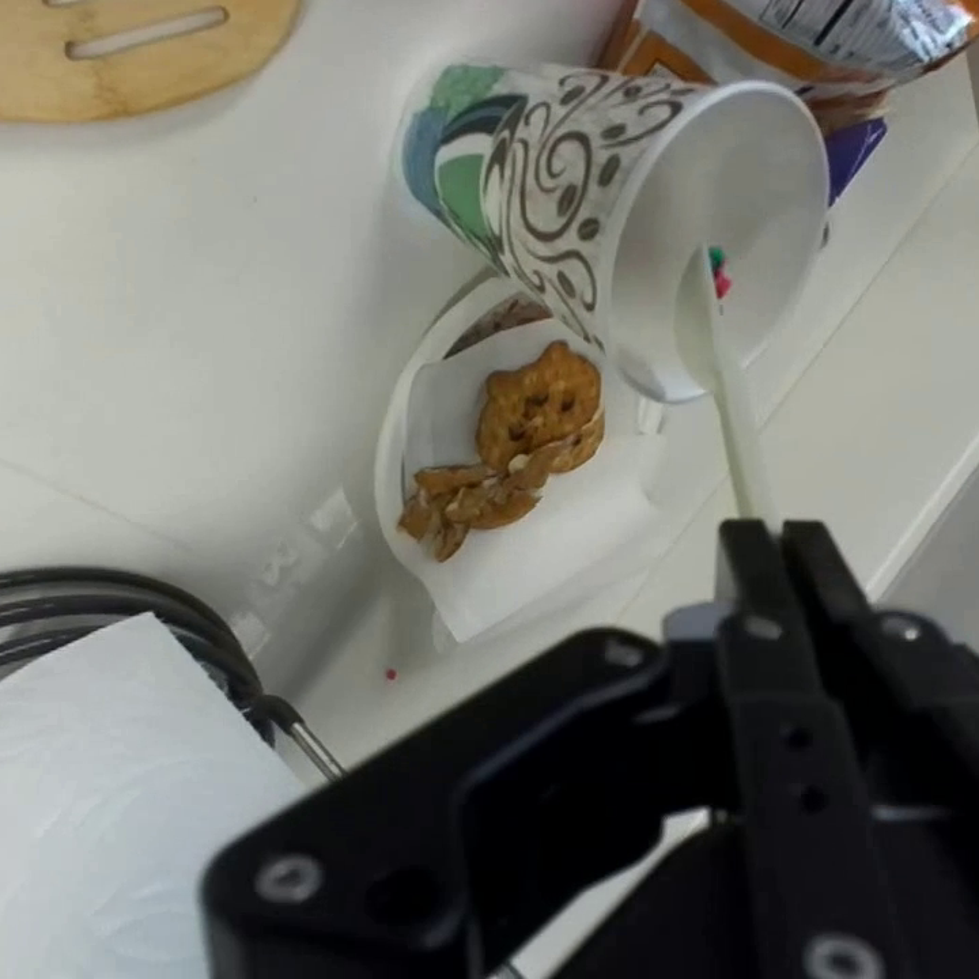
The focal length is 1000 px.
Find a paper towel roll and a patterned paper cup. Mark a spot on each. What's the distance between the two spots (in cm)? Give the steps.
Paper towel roll: pixel (55, 817), depth: about 24.0 cm
Patterned paper cup: pixel (592, 172), depth: about 24.5 cm
Gap across the image: about 20.3 cm
Depth gap = 24.5 - 24.0 = 0.5 cm
Straight-line distance = sqrt(gap across the image^2 + depth gap^2) = sqrt(20.3^2 + 0.5^2) = 20.3 cm
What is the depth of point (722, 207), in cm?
27.2
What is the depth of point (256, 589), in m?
0.36
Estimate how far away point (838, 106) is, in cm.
38.7
